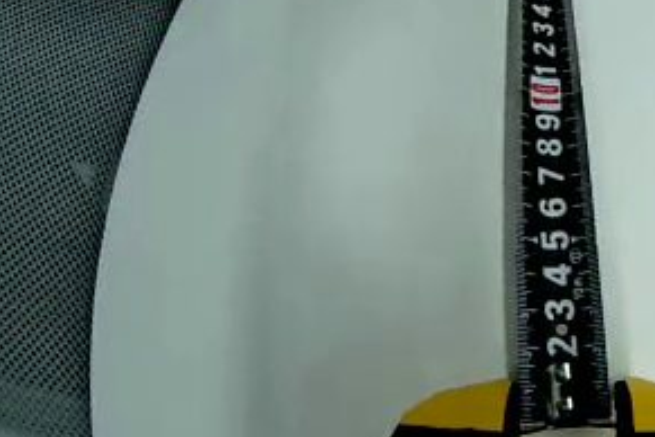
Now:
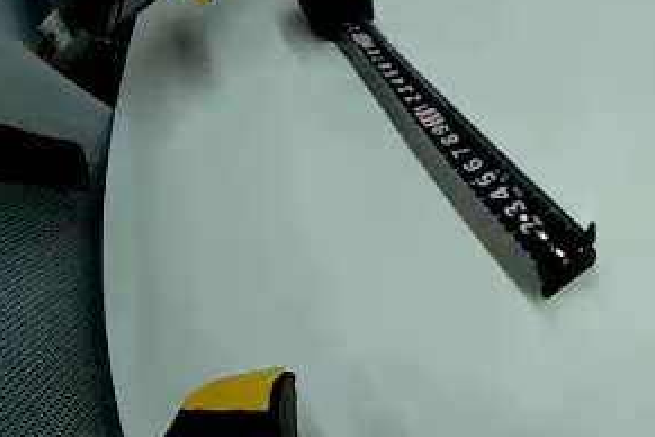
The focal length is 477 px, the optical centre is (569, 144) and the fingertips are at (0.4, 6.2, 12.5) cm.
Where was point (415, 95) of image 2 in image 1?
[549, 45]
